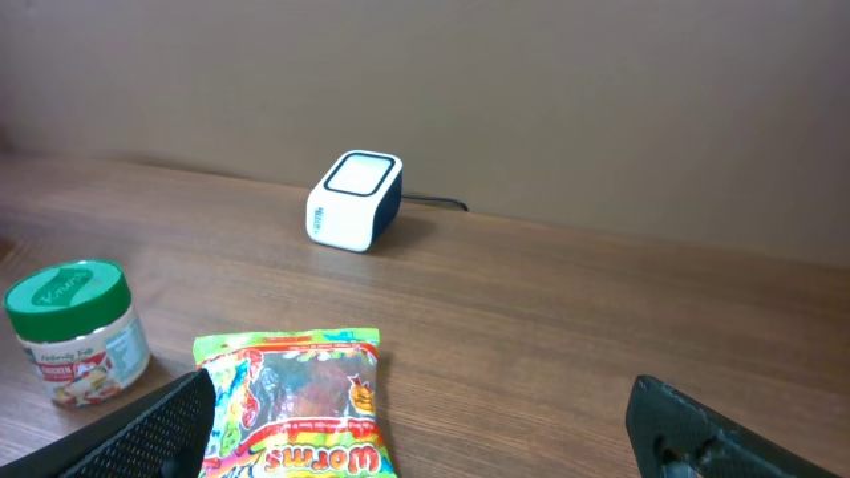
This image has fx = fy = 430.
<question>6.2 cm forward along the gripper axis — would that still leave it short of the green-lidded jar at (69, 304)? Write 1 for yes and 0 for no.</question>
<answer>1</answer>
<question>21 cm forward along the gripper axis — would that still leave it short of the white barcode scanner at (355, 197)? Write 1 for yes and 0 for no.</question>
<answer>1</answer>
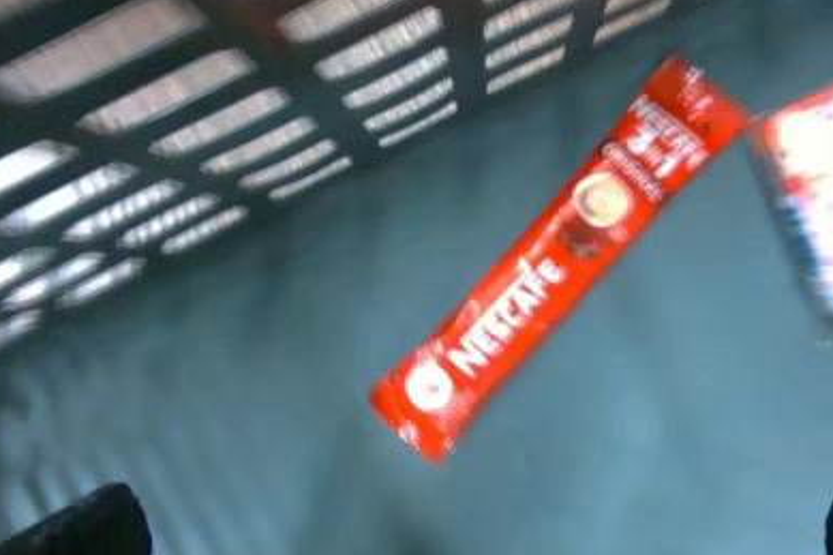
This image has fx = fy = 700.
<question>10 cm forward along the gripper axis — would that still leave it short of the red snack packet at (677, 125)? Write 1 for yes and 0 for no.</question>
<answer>1</answer>
